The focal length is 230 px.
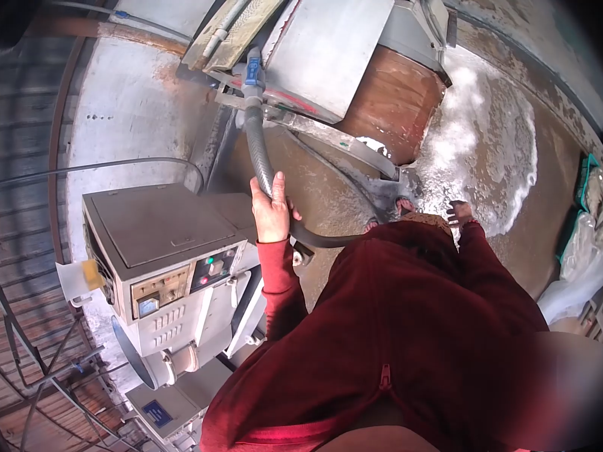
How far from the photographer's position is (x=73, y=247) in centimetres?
104.6

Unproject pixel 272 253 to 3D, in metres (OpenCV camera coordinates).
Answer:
(-0.042, 0.039, 0.333)

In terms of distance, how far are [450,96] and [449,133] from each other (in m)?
0.233

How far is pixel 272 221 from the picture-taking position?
334 mm

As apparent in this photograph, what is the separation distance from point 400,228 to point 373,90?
82.5 cm

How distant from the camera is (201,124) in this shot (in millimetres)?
1565

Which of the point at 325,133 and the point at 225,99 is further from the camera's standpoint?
the point at 225,99

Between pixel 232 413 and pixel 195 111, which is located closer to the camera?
pixel 232 413

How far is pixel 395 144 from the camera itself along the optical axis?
0.948 meters

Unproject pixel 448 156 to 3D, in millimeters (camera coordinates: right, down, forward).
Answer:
(798, -375, 1029)

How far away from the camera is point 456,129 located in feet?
3.217

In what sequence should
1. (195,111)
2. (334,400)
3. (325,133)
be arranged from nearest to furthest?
(334,400)
(325,133)
(195,111)

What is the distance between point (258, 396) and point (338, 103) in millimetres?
638

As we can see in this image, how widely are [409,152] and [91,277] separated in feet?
4.378

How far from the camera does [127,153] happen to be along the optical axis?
1.187 m

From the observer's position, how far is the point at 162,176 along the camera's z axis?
1.597 meters

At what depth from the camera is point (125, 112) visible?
102.5cm

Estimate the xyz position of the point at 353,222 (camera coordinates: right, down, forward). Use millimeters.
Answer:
(307, -23, 1349)

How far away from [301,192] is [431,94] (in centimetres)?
100.0

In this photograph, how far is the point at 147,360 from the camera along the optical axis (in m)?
0.788

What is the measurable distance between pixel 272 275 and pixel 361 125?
2.918ft

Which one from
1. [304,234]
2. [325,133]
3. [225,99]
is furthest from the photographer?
[225,99]
